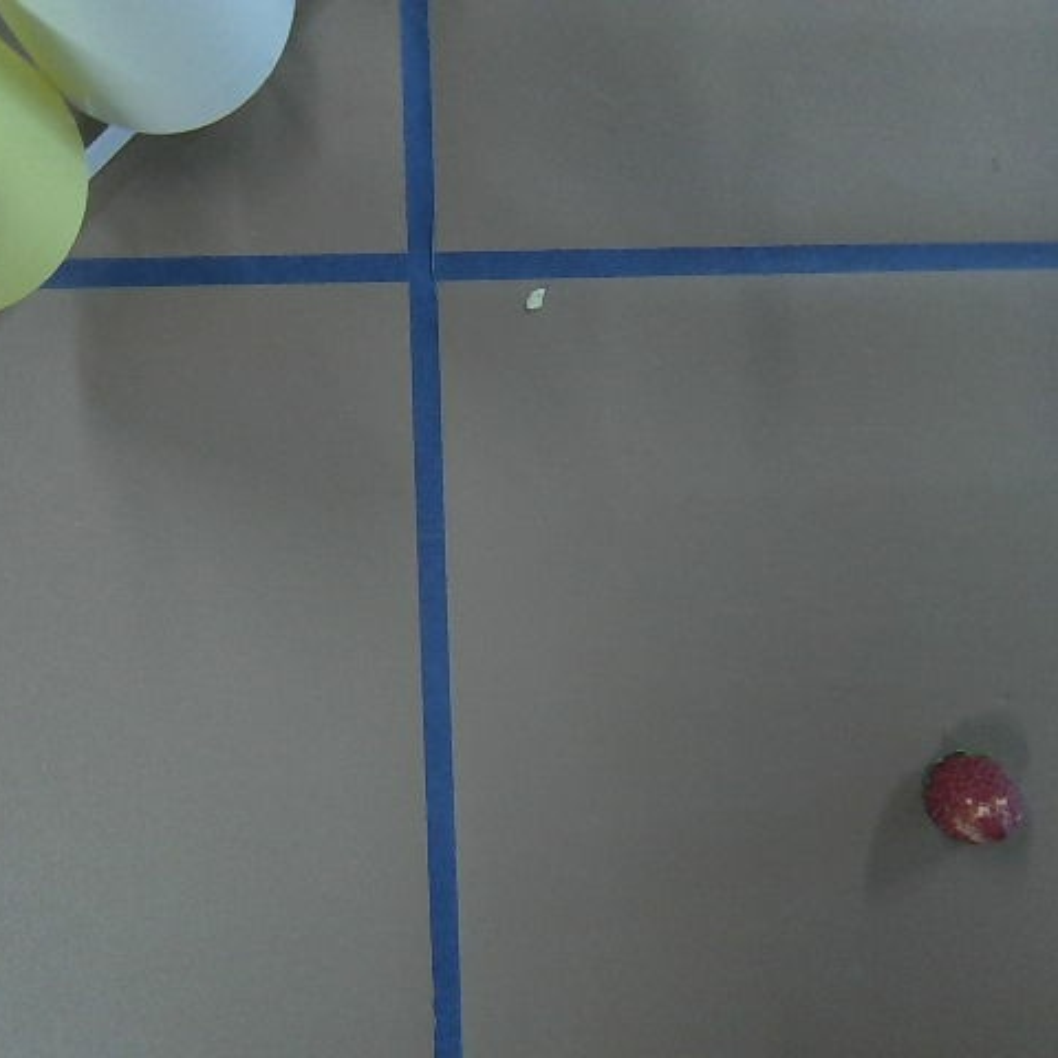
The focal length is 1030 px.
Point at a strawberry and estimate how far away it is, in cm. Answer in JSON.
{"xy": [975, 805], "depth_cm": 34.3}
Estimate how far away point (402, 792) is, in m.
0.360
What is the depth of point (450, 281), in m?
0.355
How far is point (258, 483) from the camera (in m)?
0.353
